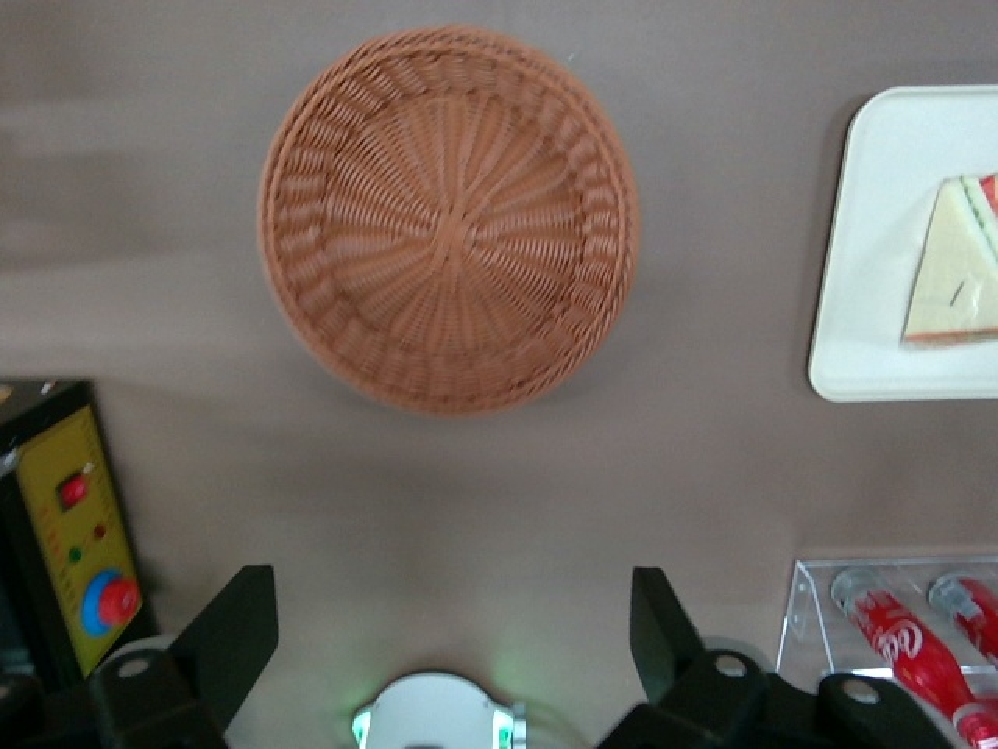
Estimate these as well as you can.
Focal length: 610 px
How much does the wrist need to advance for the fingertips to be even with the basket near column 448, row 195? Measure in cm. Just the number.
36.1

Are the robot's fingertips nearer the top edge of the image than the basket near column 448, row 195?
no

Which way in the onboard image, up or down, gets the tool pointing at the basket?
up

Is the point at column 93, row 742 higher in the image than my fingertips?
no

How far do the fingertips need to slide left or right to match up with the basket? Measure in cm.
left 3.1

